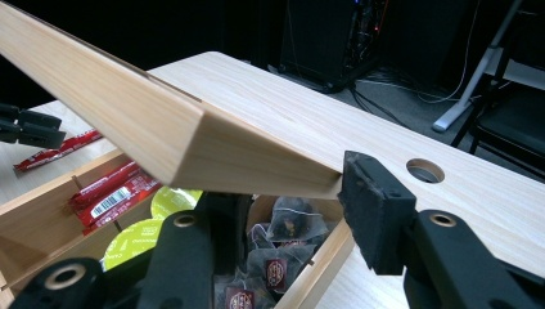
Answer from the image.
Query: what is distance of the lid at pixel <129, 110> to the camera
Report lengths in centimeters. Roughly is fine. Return JSON.
Result: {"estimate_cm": 5}
Query: How far would I have to move to get from the lid at pixel <129, 110> to the spot at <396, 71> in a straight line, in centimeters? Roughly is fine. Return JSON.
Result: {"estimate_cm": 240}
Query: Estimate the camera's range to the spot at <396, 71>. Report lengths in centimeters. Roughly is fine. Return JSON.
Result: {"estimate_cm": 215}
Query: Not the pixel distance, the real one: how far is the spot at <328, 23> from the spot at <474, 143>, in centimeters? Roughly is fine. Return JSON.
Result: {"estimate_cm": 96}
Query: Quick one: the spot at <328, 23> nearer the lens than the spot at <377, 121>? Return JSON.
Result: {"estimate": false}
Query: From this vantage point, how far off is the spot at <426, 160>, in centimeters? Roughly is fine. Return JSON.
Result: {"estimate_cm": 41}
